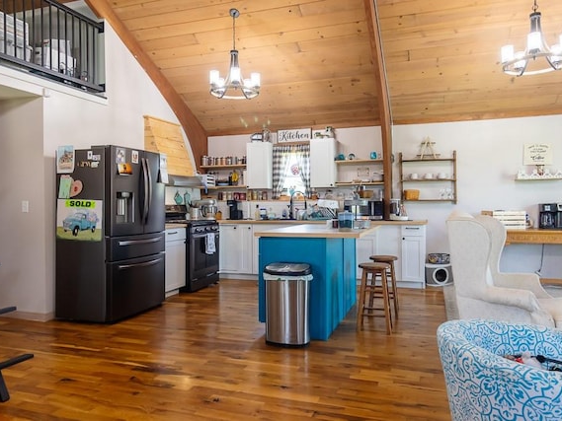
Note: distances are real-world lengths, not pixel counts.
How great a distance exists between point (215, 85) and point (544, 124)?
463 cm

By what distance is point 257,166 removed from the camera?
271 inches

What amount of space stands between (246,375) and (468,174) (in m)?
4.87

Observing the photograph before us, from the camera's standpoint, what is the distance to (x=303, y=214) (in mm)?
6391

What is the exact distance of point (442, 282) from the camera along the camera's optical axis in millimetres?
5836

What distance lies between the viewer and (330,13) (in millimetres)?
4985

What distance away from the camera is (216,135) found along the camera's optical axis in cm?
753

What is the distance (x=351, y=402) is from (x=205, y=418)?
2.63 ft

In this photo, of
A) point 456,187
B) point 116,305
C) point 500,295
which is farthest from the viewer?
point 456,187

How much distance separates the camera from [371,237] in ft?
19.5

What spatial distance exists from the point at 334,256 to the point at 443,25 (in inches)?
120

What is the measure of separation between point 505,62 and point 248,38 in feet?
9.95

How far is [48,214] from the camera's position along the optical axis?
4.35m

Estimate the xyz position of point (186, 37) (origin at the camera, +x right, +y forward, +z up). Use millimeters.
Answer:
(-1228, 5645, 2241)

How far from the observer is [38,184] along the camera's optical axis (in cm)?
432

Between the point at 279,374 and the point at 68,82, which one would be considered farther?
the point at 68,82

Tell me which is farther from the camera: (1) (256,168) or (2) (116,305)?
(1) (256,168)

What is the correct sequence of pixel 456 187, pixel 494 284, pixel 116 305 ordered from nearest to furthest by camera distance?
pixel 494 284, pixel 116 305, pixel 456 187

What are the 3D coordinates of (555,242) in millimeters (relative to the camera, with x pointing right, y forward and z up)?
(3450, 5410, -397)

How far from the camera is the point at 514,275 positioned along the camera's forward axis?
11.1 feet

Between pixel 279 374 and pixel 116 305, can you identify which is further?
pixel 116 305

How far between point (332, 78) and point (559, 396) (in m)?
5.45

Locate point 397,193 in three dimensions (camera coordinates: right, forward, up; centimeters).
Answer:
(178, 661, 26)
